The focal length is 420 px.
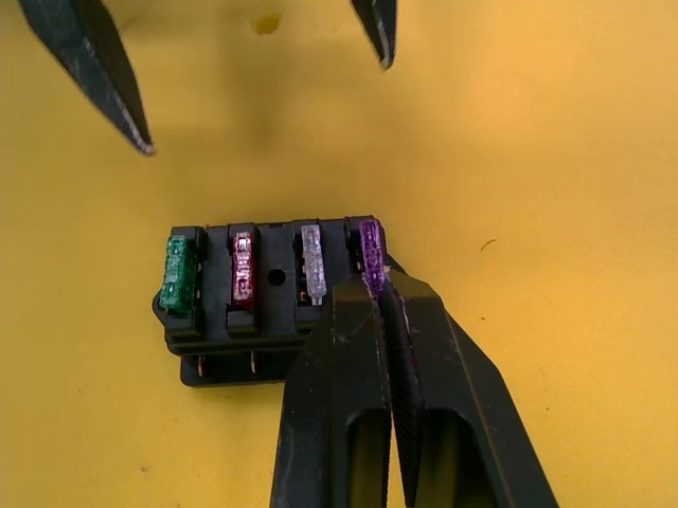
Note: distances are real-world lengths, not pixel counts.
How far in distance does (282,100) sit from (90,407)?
0.125 m

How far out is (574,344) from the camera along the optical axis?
13.0 cm

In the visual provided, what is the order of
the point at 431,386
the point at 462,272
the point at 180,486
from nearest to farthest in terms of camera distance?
the point at 431,386, the point at 180,486, the point at 462,272

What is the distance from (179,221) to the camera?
0.144m

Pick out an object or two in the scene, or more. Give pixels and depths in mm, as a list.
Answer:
- purple fuse (371, 253): 105 mm

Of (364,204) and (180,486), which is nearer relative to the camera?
(180,486)

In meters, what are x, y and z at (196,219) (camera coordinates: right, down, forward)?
(-0.050, -0.011, 0.145)

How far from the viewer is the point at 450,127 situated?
0.525ft

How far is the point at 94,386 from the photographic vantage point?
0.407ft

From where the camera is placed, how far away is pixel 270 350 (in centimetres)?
12.3

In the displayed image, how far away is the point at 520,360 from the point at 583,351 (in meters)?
0.021

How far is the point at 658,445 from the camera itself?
12.0cm

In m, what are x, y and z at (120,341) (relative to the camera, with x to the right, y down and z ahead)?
(-0.069, 0.028, 0.129)

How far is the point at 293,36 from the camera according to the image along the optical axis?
175 millimetres

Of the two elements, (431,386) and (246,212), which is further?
(246,212)

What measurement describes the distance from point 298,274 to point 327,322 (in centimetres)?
4.7

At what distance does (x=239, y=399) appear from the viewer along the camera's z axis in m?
0.125

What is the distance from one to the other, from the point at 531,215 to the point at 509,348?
0.049m
